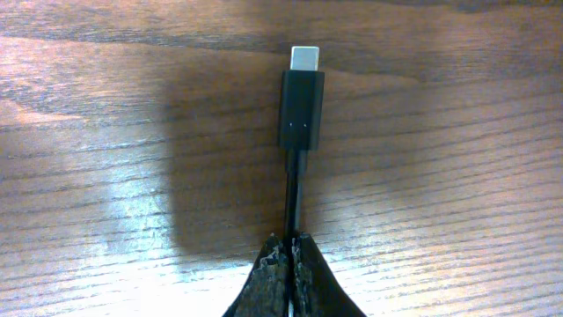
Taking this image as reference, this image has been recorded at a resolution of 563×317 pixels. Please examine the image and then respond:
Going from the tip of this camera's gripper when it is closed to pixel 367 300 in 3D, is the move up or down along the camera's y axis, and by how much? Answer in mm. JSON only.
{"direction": "down", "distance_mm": 18}

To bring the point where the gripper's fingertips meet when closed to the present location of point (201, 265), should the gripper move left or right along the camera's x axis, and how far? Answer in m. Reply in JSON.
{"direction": "left", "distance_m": 0.026}

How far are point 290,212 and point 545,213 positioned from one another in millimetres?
95

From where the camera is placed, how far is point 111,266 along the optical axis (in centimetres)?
9.3

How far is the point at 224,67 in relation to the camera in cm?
8.3

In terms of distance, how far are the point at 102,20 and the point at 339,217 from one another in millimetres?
92

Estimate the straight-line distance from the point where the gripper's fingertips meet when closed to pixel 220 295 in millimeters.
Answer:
24

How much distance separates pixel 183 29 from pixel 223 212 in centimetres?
5.6

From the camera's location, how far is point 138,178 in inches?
3.46

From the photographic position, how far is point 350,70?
0.087 meters

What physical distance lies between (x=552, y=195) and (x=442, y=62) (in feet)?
0.216

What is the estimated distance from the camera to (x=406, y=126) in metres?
0.092

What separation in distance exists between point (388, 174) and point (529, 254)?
0.218 feet

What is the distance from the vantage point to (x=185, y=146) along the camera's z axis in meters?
0.087

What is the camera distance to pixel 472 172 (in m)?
0.098

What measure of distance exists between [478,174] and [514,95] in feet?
0.093

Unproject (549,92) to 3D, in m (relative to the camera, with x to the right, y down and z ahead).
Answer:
(0.090, -0.022, 0.094)

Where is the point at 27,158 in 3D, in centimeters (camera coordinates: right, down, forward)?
(-7.4, 0.1, 8.4)

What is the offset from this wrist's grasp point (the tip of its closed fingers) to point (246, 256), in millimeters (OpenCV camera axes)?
(-11, -1, 2)

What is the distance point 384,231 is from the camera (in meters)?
0.099

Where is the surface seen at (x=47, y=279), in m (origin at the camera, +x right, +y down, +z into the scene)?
(-0.076, 0.040, 0.092)

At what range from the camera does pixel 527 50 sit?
0.091 m
